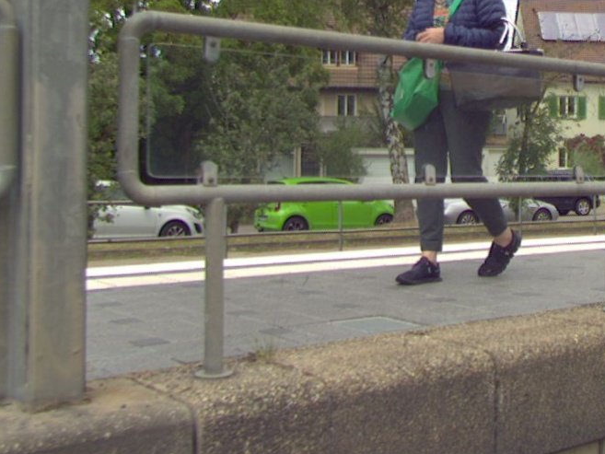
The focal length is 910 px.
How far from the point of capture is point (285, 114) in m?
2.49

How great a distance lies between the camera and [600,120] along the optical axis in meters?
50.3

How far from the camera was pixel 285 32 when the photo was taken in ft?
8.25

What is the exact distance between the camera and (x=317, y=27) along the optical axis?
2.55 m

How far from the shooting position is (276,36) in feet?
8.19

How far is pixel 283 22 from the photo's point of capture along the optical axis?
2467 millimetres

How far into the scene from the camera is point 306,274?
4.56 metres

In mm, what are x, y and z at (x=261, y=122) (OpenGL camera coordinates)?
(-105, 276, -2504)

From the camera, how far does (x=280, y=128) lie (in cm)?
247

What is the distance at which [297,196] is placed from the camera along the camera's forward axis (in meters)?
2.52
